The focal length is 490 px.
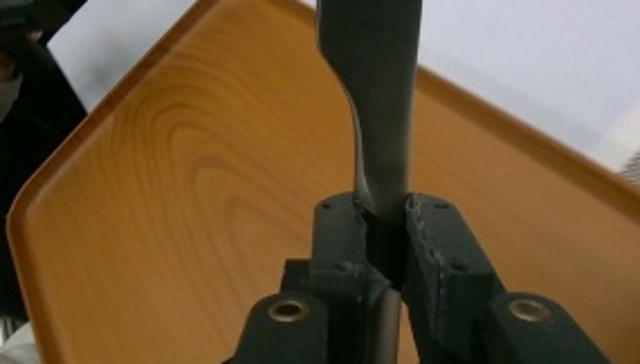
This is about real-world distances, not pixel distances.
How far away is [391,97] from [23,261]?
353 millimetres

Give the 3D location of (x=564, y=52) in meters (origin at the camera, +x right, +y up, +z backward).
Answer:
(0.117, 0.062, -0.231)

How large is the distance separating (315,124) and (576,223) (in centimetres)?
14.8

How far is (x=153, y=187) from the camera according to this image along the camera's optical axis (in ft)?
1.069

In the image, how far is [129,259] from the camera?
1.002 ft

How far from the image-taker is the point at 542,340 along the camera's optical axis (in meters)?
0.060

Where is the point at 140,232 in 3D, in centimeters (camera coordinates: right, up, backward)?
(-11.3, -3.2, -31.2)

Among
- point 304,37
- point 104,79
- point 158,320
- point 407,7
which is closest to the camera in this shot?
point 407,7

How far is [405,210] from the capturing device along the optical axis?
0.306 ft

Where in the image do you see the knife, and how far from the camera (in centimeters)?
[371,59], 8.2 centimeters

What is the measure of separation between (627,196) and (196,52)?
306mm

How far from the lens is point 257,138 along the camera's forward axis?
299 millimetres

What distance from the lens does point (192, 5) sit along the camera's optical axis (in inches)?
16.53

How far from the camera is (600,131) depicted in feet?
0.670

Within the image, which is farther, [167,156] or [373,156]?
[167,156]

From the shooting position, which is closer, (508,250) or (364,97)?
(364,97)

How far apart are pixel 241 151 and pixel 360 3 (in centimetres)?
22.8

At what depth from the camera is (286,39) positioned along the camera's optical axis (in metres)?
0.332
